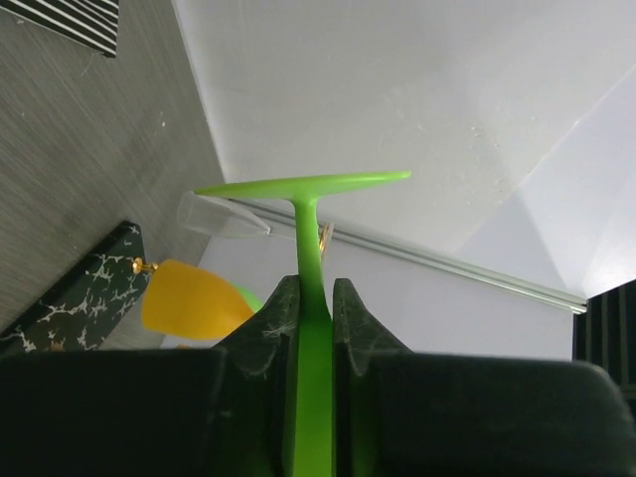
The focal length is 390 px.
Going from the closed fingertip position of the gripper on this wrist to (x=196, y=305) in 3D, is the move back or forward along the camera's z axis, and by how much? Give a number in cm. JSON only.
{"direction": "forward", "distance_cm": 25.6}

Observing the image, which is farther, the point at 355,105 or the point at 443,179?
the point at 443,179

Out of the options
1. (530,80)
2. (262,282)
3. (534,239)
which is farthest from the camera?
(262,282)

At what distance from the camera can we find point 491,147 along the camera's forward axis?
0.621 m

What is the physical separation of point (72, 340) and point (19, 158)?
0.784 feet

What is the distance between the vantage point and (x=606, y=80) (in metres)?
0.474

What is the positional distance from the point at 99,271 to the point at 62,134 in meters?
0.181

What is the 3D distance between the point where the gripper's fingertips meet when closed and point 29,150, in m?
0.363

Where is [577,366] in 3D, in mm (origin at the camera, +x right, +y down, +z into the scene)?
(22, 11, 33)

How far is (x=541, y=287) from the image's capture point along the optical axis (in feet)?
3.197

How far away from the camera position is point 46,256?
42.7 centimetres

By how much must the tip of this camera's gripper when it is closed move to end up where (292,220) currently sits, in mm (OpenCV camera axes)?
(-64, -70, 870)

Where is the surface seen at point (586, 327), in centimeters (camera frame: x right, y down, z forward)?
(140.0, 45.3, 200.6)

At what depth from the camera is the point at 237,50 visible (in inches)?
23.34

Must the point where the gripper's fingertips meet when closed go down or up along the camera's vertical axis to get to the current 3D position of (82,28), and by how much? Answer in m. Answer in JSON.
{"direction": "up", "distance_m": 0.220}

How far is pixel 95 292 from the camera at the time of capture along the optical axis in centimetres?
50.5

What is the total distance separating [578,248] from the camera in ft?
2.603

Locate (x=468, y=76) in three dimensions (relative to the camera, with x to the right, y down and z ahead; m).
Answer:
(0.203, -0.222, 0.523)

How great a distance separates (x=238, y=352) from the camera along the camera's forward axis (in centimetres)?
7.7

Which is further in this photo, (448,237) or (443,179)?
(448,237)

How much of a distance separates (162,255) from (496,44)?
616 millimetres

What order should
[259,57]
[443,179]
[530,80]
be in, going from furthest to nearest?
[443,179] > [259,57] > [530,80]

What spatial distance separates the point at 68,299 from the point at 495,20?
59.8 centimetres

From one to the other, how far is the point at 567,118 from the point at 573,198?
18.8 centimetres

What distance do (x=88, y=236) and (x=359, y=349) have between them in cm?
50.7

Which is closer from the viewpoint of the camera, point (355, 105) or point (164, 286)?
point (164, 286)

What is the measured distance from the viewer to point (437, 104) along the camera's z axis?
1.896ft
